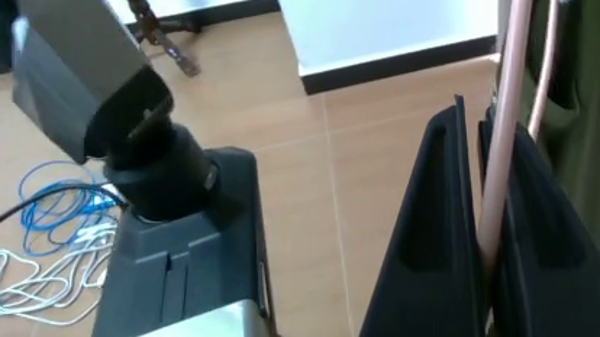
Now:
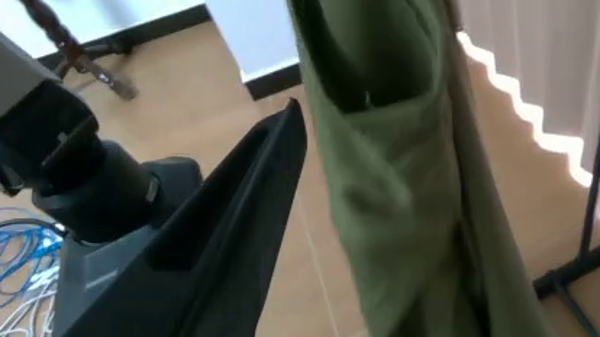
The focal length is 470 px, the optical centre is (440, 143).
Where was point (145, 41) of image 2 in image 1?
[215, 22]
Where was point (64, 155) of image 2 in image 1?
[145, 131]
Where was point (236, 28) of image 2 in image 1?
[303, 23]
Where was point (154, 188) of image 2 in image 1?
[213, 177]
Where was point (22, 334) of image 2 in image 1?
[61, 283]
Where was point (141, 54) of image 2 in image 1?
[209, 34]
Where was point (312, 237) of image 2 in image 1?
[343, 239]
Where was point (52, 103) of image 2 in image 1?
[139, 83]
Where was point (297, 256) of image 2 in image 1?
[326, 255]
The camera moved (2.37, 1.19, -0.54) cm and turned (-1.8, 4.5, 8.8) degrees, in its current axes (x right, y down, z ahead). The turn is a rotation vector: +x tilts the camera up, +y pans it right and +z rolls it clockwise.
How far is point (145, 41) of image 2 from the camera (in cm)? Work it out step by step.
In image 1: (215, 22)
Lens distortion: small
Corrected for the turn = (215, 22) rotated by (1.8, -4.5, -8.8) degrees = (148, 41)
Disparity in x = 148 - 145 = 3 px, too small to triangulate
Depth ≈ 231.5 cm
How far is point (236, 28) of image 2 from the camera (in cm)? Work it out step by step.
In image 1: (303, 23)
Lens distortion: small
Corrected for the turn = (303, 23) rotated by (1.8, -4.5, -8.8) degrees = (242, 30)
Disparity in x = 242 - 236 = 6 px, too small to triangulate
Depth ≈ 166.5 cm
